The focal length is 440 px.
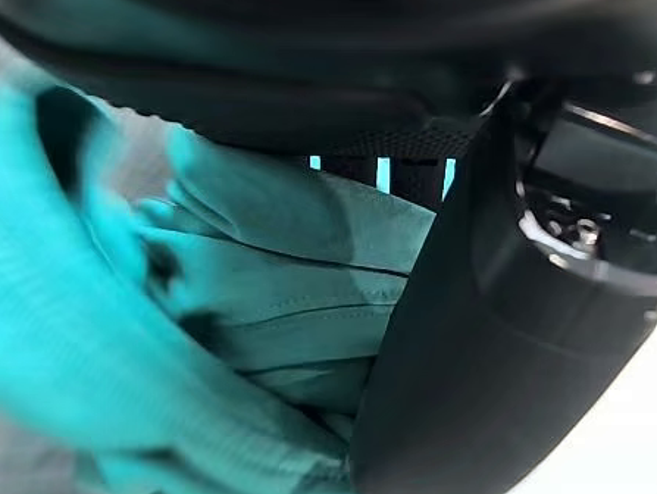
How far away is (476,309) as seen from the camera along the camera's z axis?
0.217ft

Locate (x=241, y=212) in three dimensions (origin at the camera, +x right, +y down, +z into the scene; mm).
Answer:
(-19, -8, 104)

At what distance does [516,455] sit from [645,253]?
44 mm

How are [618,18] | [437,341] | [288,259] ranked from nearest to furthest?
[618,18] < [437,341] < [288,259]

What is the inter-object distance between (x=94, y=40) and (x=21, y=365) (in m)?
0.10

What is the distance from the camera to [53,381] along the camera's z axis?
121 mm

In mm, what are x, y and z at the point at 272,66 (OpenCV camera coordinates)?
(-7, -23, 58)

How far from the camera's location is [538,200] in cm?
6.4

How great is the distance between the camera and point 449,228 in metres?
0.07

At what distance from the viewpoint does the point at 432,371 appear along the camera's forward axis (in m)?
0.08

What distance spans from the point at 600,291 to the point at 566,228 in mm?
10

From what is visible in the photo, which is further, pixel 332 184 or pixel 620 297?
pixel 332 184

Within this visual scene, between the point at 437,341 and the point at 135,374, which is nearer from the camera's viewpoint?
the point at 437,341

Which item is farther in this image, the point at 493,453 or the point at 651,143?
the point at 493,453

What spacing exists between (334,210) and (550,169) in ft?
0.17

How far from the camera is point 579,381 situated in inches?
2.58

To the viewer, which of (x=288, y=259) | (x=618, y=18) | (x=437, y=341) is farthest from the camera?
(x=288, y=259)

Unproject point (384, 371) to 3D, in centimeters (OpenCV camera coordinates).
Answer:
(1.2, 2.5, 9.0)

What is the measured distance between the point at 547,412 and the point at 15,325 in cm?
12.5

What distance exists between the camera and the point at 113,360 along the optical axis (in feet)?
0.38

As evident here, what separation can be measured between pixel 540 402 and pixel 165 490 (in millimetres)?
98

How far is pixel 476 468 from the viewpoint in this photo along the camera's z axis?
84 millimetres

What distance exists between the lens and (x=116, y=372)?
0.384ft
